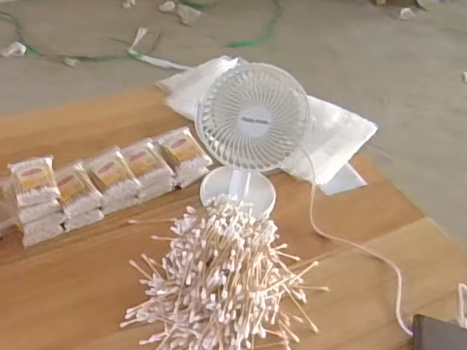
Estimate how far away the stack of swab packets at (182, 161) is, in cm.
77.8
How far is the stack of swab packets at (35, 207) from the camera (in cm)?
69.3
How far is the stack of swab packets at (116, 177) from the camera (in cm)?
73.3
